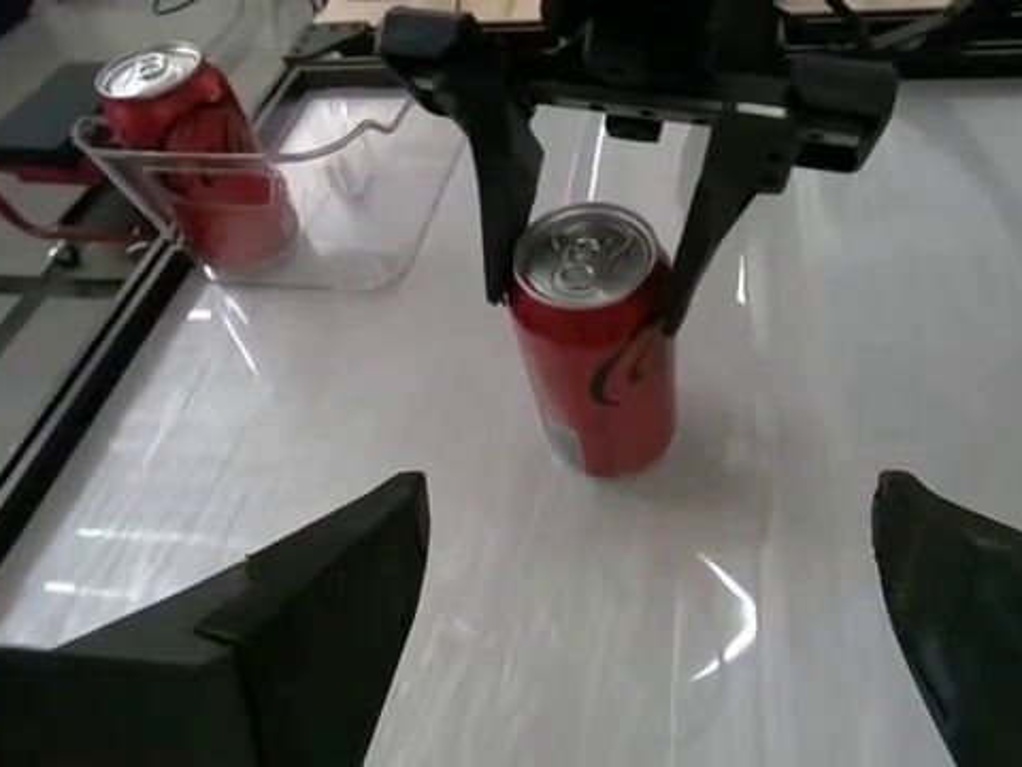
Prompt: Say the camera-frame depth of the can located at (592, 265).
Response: 25.8 centimeters

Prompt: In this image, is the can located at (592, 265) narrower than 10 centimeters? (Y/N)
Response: Y

